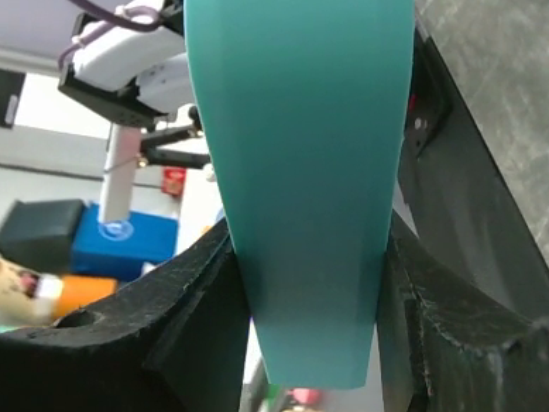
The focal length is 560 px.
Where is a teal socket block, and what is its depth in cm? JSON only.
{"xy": [301, 13], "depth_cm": 7.6}
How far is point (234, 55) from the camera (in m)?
0.077
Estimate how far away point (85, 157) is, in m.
3.349
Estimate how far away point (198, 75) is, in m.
0.079
